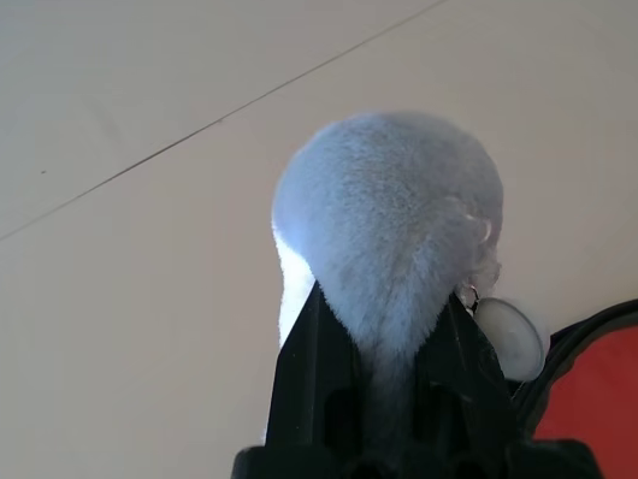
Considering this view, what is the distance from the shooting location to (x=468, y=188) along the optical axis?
0.11 meters

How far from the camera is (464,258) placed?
4.00 inches

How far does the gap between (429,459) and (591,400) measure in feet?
0.48

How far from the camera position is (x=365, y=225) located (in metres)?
0.10

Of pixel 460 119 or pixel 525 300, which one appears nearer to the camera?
pixel 525 300

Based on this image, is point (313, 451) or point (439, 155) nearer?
point (313, 451)

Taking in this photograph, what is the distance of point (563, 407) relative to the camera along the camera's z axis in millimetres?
172

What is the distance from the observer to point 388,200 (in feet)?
0.33

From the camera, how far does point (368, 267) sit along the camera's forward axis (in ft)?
0.31

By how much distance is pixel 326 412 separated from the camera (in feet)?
0.24

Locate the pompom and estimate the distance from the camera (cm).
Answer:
(385, 226), 9.7 cm

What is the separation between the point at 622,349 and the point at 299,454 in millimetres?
171

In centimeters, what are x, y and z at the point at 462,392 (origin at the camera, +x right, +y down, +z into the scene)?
(2.3, 2.5, 7.5)

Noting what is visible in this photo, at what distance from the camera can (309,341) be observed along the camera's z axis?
89 mm

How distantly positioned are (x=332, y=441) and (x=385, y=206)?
0.05 m

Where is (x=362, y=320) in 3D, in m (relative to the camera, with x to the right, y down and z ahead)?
(0.009, 0.016, 0.091)

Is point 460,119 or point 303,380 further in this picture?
point 460,119

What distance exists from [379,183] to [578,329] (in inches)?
5.28
